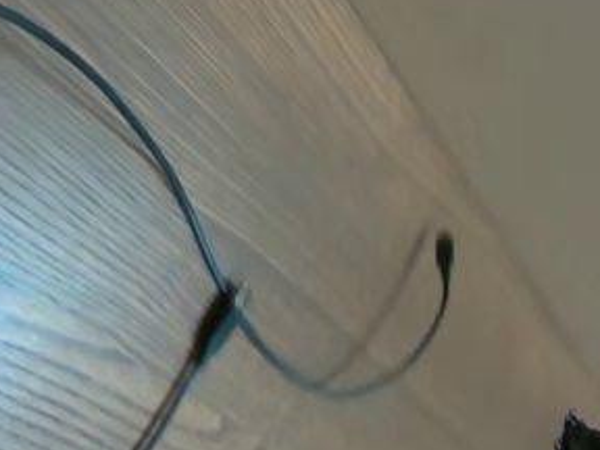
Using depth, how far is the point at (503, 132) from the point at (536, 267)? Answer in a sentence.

distance from the point at (503, 132) to the point at (536, 267) is roughly 0.185m

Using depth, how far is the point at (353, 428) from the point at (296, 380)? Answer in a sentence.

distance from the point at (353, 428) to the point at (296, 380) is roughly 0.072m

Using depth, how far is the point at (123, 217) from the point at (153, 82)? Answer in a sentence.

distance from the point at (123, 217) to the point at (153, 82) is roughly 0.067m

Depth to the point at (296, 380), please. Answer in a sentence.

The camera sees the point at (296, 380) at a depth of 0.414m.

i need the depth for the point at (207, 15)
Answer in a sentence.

The z-distance from the camera to the point at (207, 15) is 0.344m.

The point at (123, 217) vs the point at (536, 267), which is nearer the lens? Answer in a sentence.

Of the point at (123, 217) and the point at (536, 267), the shallower in depth is the point at (123, 217).

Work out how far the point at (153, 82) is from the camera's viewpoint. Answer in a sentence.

The point at (153, 82) is at a depth of 0.321m.

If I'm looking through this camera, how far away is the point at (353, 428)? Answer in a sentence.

The point at (353, 428) sits 0.459m from the camera.

